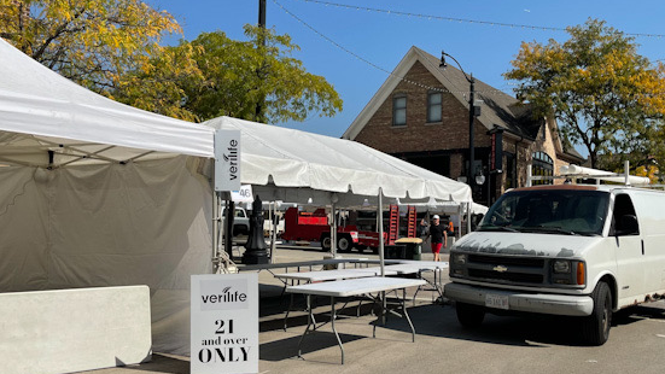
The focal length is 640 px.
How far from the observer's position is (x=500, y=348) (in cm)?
794

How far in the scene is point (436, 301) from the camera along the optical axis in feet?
39.9

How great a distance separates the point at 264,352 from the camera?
7572 mm

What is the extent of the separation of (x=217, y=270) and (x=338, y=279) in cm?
317

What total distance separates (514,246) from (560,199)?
4.59 feet

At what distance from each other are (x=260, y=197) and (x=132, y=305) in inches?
218

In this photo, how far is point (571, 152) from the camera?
44214 millimetres

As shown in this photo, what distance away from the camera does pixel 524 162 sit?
3614 cm

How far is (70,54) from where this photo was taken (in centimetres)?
1334

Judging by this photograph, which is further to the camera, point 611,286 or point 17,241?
point 17,241

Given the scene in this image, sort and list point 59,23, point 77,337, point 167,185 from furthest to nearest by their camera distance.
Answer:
point 59,23
point 167,185
point 77,337

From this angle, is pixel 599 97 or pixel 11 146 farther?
pixel 599 97

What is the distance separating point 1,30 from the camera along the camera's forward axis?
12.5 meters

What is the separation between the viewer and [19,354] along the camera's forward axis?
6.12 meters

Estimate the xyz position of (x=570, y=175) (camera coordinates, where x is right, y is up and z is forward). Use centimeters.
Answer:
(457, 22, 1216)

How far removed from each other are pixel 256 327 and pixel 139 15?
9.33m

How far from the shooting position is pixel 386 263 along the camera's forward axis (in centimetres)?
1223

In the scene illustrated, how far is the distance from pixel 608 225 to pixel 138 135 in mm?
6059

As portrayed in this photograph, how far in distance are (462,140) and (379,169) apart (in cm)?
2436

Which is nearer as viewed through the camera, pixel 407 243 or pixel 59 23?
pixel 59 23

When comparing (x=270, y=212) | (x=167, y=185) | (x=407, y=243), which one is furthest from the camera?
(x=270, y=212)

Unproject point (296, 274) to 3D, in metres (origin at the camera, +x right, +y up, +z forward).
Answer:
(-0.55, -1.33, 9.68)

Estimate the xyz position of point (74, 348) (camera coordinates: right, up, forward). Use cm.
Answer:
(-258, -161, 644)
